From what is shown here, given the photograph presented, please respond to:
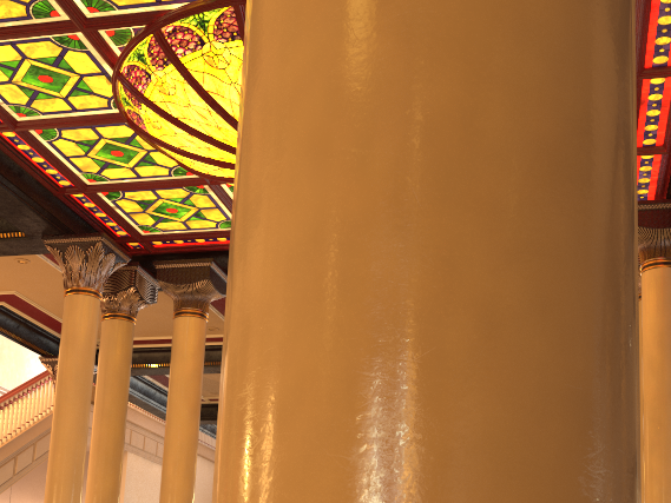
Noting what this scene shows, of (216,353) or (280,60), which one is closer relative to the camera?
(280,60)

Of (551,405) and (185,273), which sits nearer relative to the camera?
(551,405)

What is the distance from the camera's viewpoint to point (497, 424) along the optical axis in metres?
0.69

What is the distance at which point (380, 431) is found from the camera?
688 mm

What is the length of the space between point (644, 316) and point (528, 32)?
8629 mm

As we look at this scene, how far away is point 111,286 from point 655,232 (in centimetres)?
557

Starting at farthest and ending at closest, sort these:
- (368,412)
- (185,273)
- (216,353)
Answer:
1. (216,353)
2. (185,273)
3. (368,412)

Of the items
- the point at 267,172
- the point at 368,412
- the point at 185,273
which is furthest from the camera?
the point at 185,273

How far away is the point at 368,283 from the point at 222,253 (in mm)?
10753

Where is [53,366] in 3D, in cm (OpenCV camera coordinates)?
(-404, 167, 1482)

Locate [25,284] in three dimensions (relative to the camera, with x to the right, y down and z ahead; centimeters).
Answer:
(-381, 43, 1285)

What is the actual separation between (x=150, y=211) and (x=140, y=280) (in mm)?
982

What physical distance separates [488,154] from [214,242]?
34.7 ft

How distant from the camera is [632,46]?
36.0 inches

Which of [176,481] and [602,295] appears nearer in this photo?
[602,295]

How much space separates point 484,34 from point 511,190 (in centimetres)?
12

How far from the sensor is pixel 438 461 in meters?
0.68

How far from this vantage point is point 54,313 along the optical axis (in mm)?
13961

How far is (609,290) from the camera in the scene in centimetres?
77

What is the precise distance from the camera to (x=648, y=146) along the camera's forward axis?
8.81 m

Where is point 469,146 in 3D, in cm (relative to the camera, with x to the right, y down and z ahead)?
(10, -7, 76)

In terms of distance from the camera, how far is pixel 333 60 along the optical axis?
0.81 m

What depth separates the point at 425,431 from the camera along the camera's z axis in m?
0.68
